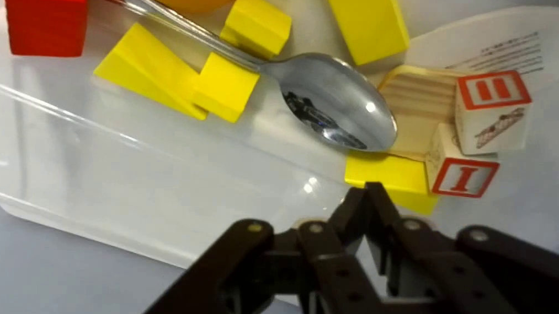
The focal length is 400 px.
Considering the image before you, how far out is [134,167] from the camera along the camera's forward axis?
32.0cm

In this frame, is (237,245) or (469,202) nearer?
(237,245)

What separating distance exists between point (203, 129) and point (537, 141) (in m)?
0.22

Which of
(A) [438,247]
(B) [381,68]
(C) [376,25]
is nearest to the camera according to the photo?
(A) [438,247]

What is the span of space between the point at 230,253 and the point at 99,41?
19.5 centimetres

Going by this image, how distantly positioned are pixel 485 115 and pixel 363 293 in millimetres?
154

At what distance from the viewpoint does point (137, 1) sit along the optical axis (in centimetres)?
22.8

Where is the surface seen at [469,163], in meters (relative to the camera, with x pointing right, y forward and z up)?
(0.106, 0.223, -0.004)

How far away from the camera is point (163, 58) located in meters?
0.23

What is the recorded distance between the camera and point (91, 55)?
0.26 meters

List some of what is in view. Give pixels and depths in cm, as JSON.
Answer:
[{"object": "pale oval label", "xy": [509, 49], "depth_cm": 21.5}, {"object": "white block", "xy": [464, 176], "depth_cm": 23.1}, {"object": "container", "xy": [116, 195], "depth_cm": 34.3}, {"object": "similar block", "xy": [493, 116], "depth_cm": 20.4}, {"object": "silver spoon", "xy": [320, 86], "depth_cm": 22.8}]

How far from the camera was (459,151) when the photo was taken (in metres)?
0.23

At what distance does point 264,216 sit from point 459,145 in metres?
0.17

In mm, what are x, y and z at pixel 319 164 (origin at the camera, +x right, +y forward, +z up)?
(29, 294, -6)

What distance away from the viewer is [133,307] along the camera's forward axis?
409 mm

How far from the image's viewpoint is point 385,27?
0.20 meters

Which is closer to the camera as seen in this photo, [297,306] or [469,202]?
[297,306]

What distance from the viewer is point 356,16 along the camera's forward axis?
0.664 ft
